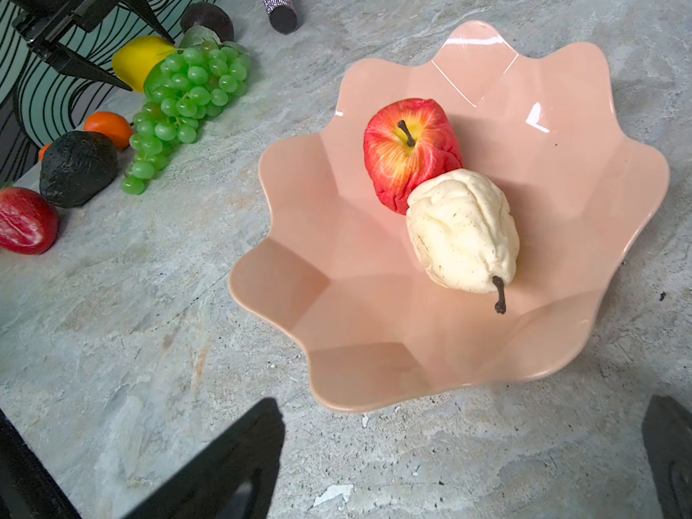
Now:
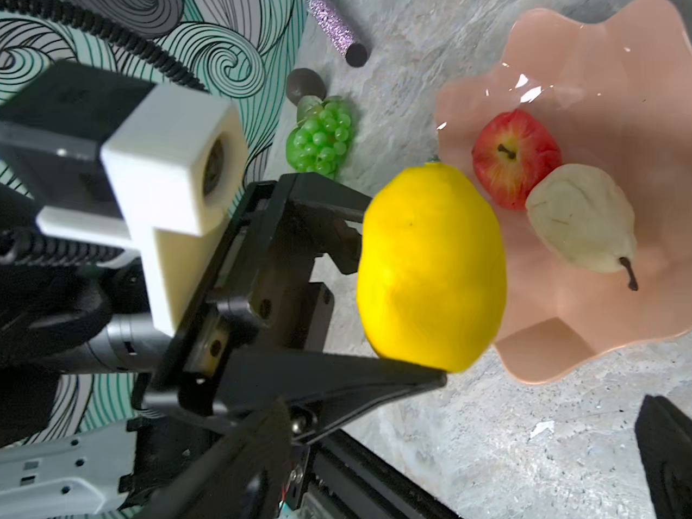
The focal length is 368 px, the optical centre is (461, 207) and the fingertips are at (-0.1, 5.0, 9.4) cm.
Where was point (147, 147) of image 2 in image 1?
out of view
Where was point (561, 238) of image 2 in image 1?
[434, 242]
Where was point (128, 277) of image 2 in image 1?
out of view
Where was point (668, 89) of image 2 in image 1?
[580, 139]
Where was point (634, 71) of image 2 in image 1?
[554, 114]
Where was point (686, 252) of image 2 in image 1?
[563, 293]
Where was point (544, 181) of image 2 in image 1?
[436, 179]
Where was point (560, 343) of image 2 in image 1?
[394, 372]
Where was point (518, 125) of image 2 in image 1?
[427, 115]
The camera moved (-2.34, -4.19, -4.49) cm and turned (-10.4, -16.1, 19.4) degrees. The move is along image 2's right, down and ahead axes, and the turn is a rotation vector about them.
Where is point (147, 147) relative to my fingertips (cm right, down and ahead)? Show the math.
Match in image 1: out of view, so can't triangulate
Estimated depth ≈ 9.1 cm
Right of the camera = (x - centre x) × depth / focal length = (147 - 461) × 9.1 / 368 = -7.8 cm
Down from the camera = (y - centre y) × depth / focal length = (147 - 207) × 9.1 / 368 = -1.5 cm
From the fingertips = (right, down, depth) - fingertips = (-7.8, -1.5, 9.1) - (-0.1, 5.0, 9.4) = (-7.7, -6.5, -0.3) cm
Is that point where the fingertips would close? no
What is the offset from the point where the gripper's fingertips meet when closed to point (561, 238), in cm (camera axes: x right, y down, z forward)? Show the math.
Match in image 1: (434, 242)
Lens distortion: small
Corrected for the turn = (434, 242) rotated by (10.4, 16.1, -19.4) degrees = (539, 165)
Parallax in y = 165 - 238 = -73 px
Pixels from centre = 165 - 207 = -42 px
Depth = (focal length × move down - pixels from centre × move ahead) / parallax = (368 × (-4.19) - (-42) × (-4.49)) / (-73) = (-1541.92 - 188.58) / (-73) = -1730.5 / (-73) = 23.7 cm
Right of the camera = (x - centre x) × depth / focal length = (561 - 461) × 23.7 / 368 = 6.4 cm
Down from the camera = (y - centre y) × depth / focal length = (238 - 207) × 23.7 / 368 = 2.0 cm
From the fingertips = (right, down, depth) - fingertips = (6.4, 2.0, 23.7) - (-0.1, 5.0, 9.4) = (6.5, -3.0, 14.3) cm
Is that point where the fingertips would close? no
